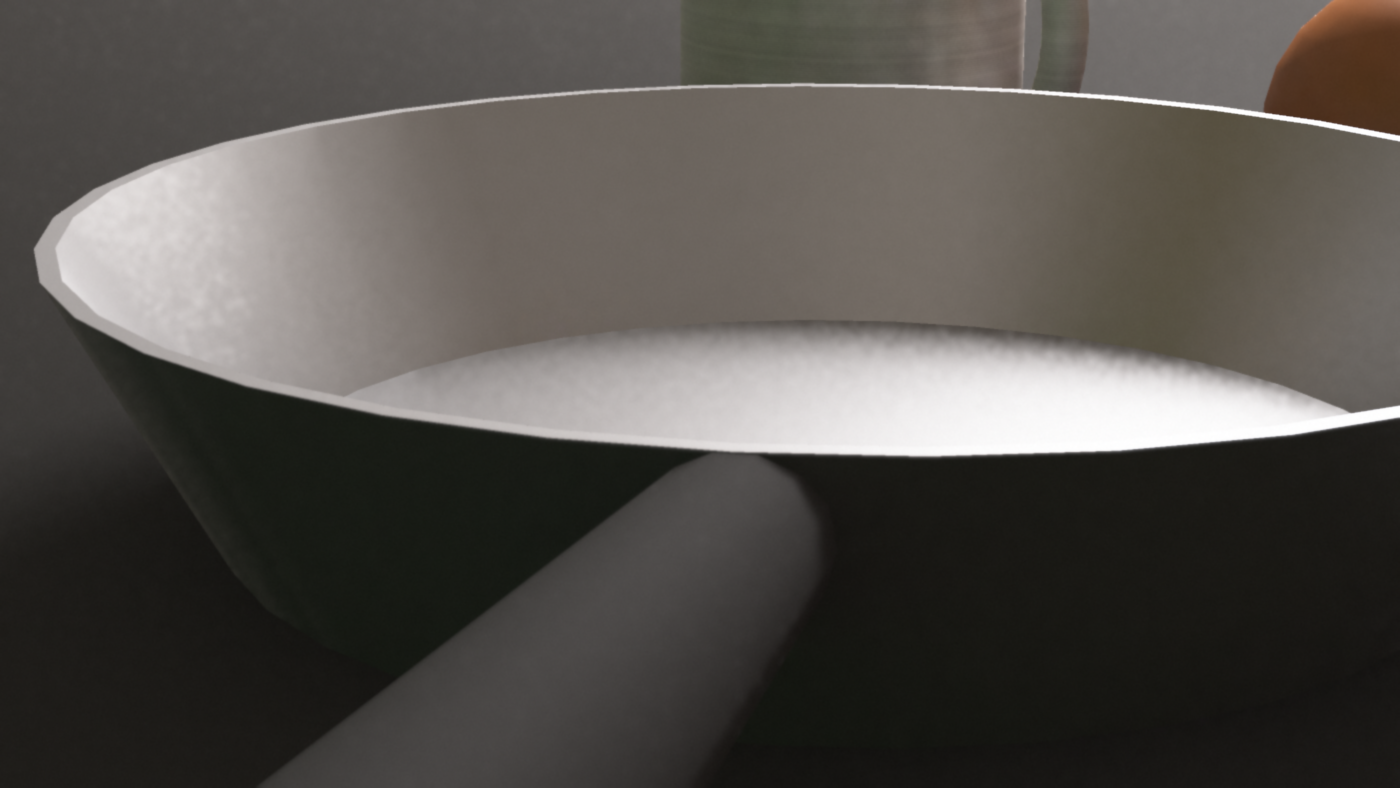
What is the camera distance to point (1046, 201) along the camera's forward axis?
0.488 metres

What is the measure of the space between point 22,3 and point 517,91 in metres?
0.273

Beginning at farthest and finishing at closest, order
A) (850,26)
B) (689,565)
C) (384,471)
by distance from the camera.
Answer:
(850,26), (384,471), (689,565)

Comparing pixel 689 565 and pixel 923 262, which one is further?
pixel 923 262

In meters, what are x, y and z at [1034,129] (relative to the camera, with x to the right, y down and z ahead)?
(0.064, -0.051, 0.493)

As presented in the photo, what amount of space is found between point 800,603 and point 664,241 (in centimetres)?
24.9

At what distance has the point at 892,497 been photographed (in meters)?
0.281

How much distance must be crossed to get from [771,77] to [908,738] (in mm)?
280

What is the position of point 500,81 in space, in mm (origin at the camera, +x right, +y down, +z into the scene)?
(-61, -95, 780)

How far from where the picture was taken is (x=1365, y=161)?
17.82 inches

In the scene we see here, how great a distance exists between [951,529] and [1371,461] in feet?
0.166

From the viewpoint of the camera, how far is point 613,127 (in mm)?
495

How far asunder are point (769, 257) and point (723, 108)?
0.031 meters

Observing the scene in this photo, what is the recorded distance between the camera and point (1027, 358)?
1.527ft

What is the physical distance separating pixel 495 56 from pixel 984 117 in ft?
1.166

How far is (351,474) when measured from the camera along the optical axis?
30.3cm

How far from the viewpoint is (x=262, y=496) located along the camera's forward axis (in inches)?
12.65

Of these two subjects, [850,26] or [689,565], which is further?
[850,26]

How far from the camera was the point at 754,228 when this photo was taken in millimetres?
495

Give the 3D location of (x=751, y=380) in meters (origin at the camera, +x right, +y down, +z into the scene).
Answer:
(0.009, -0.002, 0.451)

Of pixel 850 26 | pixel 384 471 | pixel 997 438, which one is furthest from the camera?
pixel 850 26

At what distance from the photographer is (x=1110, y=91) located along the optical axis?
76.3 centimetres

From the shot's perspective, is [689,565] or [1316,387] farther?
[1316,387]
